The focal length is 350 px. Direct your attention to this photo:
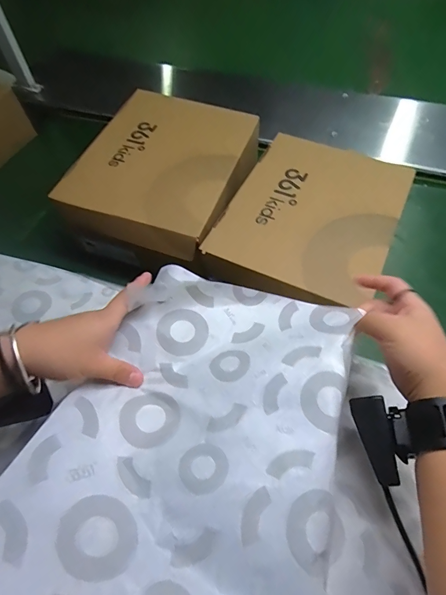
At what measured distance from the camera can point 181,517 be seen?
0.769 feet

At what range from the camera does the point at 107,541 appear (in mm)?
214

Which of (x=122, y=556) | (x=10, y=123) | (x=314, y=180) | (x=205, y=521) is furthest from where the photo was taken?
(x=10, y=123)

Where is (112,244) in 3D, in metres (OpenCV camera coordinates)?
(-0.181, -0.087, 0.566)

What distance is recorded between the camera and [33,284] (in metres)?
0.438

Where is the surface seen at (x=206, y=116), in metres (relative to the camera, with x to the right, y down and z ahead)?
(-0.027, -0.307, 0.586)

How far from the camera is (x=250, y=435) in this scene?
0.266 metres

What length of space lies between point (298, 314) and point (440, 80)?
192.7 cm

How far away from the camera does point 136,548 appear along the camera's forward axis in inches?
8.54

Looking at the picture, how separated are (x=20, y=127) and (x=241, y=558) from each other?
0.794 m

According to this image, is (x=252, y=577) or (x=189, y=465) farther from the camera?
(x=189, y=465)

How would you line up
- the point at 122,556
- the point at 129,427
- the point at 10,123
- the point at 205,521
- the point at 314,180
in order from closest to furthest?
the point at 122,556 → the point at 205,521 → the point at 129,427 → the point at 314,180 → the point at 10,123

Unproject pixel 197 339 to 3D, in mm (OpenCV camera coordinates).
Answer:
(-24, 40, 327)

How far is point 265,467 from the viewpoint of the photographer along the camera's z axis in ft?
0.821

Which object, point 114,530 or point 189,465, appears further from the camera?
point 189,465

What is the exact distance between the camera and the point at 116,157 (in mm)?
544

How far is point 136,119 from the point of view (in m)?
0.573

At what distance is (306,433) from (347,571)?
0.454ft

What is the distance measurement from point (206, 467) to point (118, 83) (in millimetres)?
1081

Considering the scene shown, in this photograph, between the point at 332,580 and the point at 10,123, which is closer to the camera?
the point at 332,580

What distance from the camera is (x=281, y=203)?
515mm

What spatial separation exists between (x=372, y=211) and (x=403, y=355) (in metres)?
0.282

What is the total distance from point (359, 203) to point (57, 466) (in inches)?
18.70
